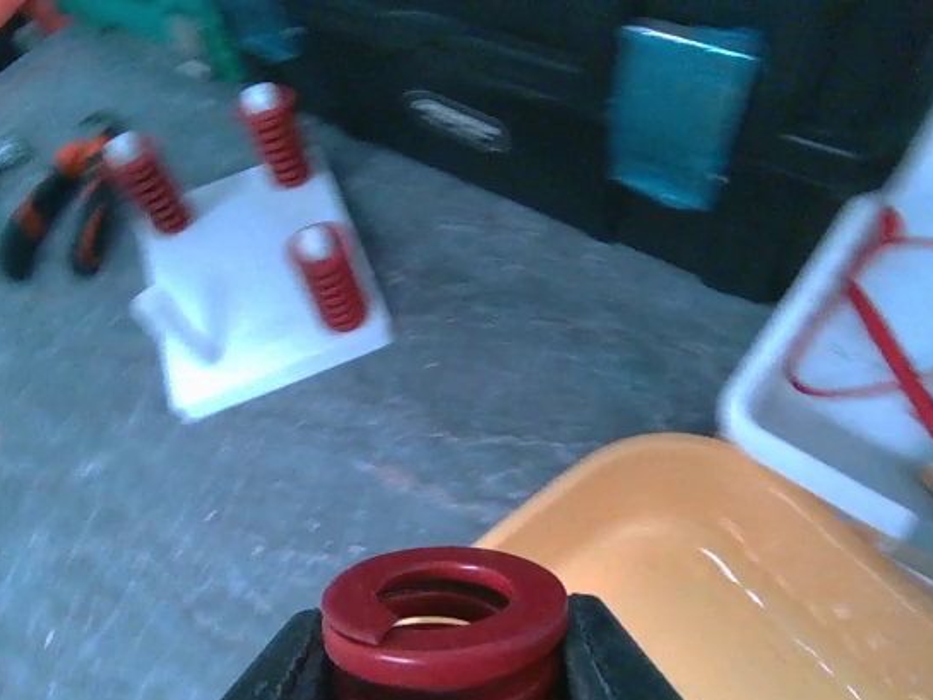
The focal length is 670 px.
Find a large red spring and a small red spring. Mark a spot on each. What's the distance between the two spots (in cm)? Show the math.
Large red spring: pixel (267, 106), depth ≈ 36.2 cm
Small red spring: pixel (317, 247), depth ≈ 30.3 cm
Difference across the image ≈ 9.9 cm
Depth difference = 36.2 - 30.3 = 5.9 cm
Total distance = sqrt(difference across the image^2 + depth difference^2) = sqrt(9.9^2 + 5.9^2) = 11.5 cm
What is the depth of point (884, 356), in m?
0.31
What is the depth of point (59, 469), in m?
0.35
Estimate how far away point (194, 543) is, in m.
0.32
